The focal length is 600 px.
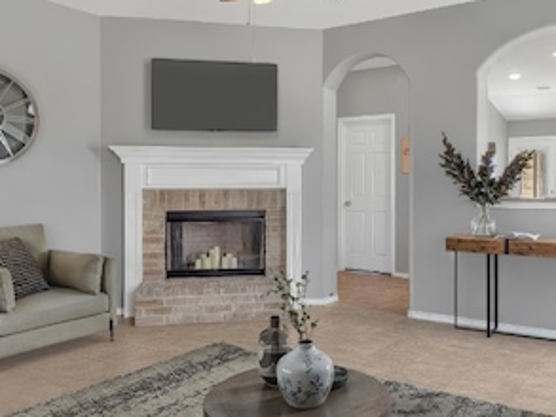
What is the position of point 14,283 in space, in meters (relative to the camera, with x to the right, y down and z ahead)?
(-1.67, 0.47, 4.08)

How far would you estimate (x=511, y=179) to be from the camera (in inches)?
167

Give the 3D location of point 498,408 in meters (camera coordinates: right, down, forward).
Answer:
(1.11, 1.00, 2.99)

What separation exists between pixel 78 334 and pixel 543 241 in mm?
3167

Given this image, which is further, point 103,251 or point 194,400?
point 103,251

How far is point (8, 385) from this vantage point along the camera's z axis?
357cm

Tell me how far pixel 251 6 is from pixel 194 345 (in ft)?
8.75

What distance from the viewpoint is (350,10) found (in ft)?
15.7

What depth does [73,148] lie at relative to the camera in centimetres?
502

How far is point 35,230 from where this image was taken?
461 cm

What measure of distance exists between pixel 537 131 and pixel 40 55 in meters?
6.87

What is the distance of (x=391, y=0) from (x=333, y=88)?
1.14 meters

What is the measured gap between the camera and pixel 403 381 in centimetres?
345

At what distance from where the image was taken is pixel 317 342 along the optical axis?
4.38 metres

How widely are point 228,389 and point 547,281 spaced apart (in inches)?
110

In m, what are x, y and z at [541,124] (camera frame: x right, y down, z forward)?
(3.92, -1.25, 8.57)

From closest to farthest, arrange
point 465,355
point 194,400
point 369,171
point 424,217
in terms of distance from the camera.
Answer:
point 194,400 → point 465,355 → point 424,217 → point 369,171

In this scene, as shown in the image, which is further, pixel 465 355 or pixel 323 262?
pixel 323 262

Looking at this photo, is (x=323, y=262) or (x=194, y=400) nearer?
(x=194, y=400)

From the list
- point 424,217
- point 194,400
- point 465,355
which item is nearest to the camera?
point 194,400

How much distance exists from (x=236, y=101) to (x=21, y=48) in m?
1.67

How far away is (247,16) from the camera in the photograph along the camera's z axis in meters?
5.04

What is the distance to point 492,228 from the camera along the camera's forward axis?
14.3 ft
